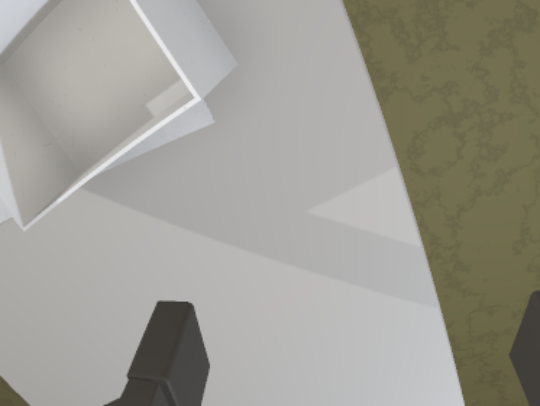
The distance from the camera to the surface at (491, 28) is eighty-three centimetres.
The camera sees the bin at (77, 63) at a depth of twenty-seven centimetres.
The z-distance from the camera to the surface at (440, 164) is one hundred one centimetres.
